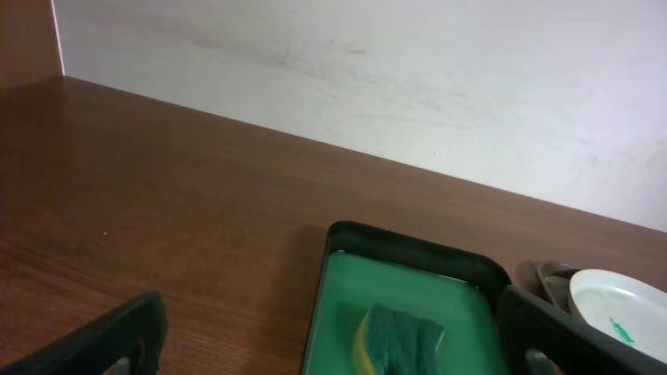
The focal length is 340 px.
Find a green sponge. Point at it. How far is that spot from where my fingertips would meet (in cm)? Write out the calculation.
Where the fingertips would meet: pixel (330, 307), depth: about 9.5 cm
Green sponge: pixel (397, 338), depth: about 25.8 cm
Ahead = object depth - fingertip depth = 25.8 - 9.5 = 16.3 cm
Right of the fingertips: about 4.9 cm
Down from the fingertips: about 8.1 cm
Distance = sqrt(ahead^2 + right^2 + down^2) = sqrt(16.3^2 + 4.9^2 + 8.1^2) = 18.8 cm
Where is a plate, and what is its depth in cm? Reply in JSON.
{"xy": [617, 302], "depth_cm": 41.3}
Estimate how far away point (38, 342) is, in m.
0.227
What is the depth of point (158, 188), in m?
0.405
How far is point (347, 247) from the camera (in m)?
0.365
